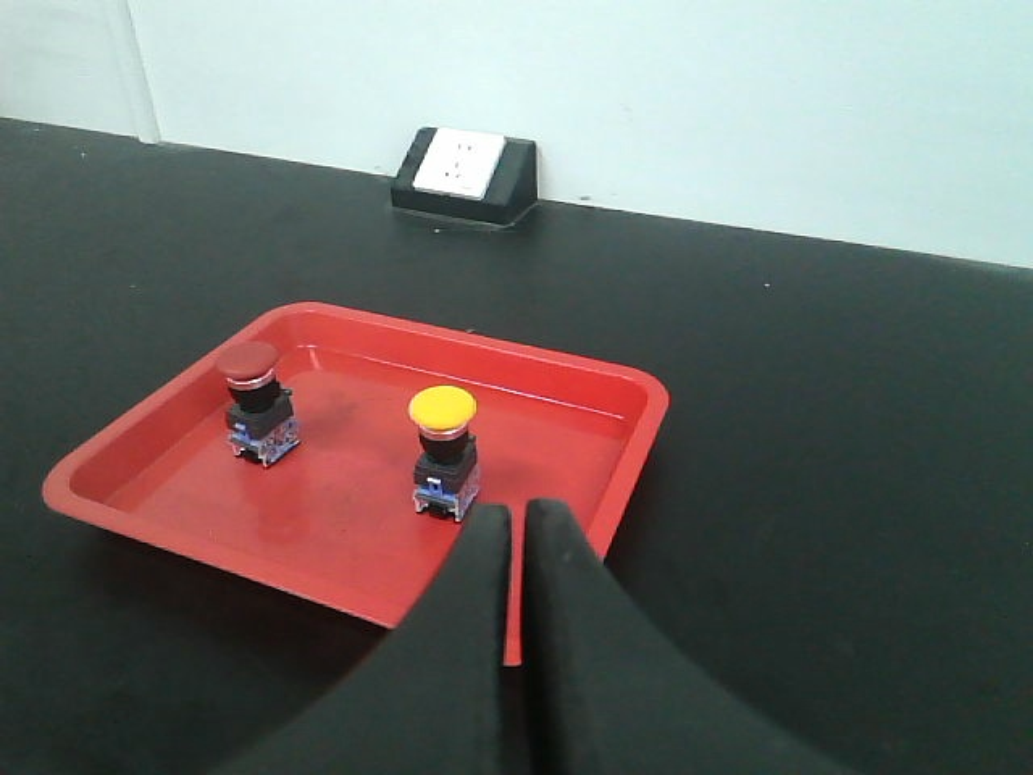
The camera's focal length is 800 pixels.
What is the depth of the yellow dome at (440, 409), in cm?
46.1
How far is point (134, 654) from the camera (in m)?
0.41
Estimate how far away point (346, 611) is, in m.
0.40
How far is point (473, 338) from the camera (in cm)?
60.7
